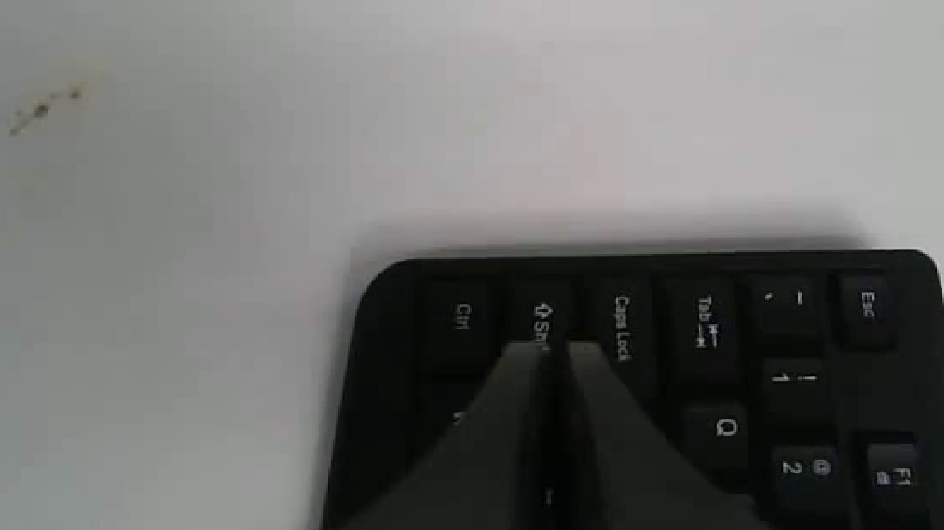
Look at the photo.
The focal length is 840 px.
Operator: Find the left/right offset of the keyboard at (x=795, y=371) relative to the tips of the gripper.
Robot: 0.057 m to the right
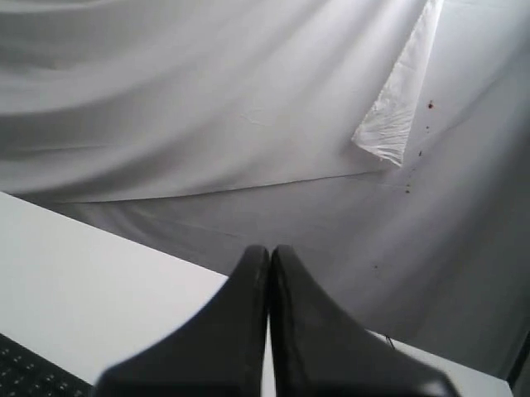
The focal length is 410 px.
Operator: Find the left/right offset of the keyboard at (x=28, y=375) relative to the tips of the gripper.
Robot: 0.248 m to the left
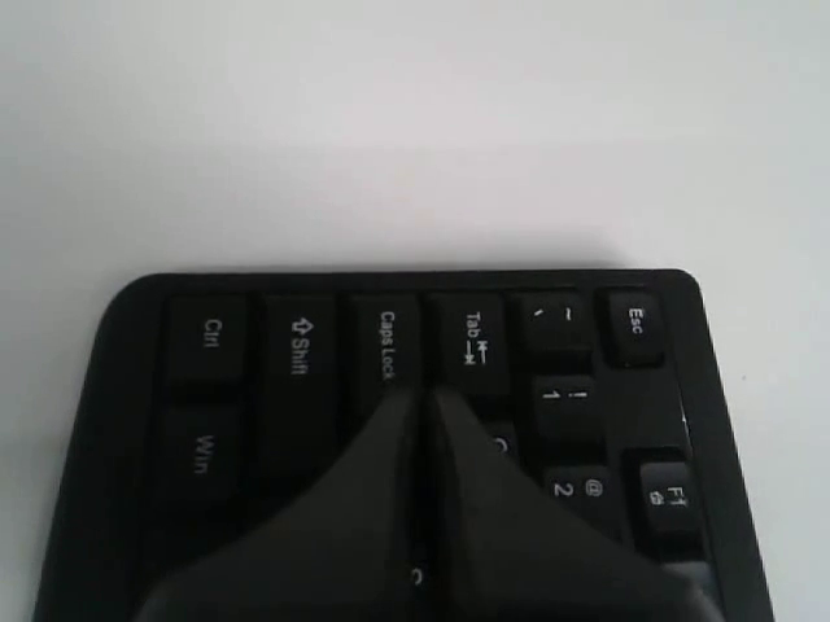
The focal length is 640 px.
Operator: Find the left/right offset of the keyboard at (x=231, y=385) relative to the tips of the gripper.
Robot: 0.039 m to the left
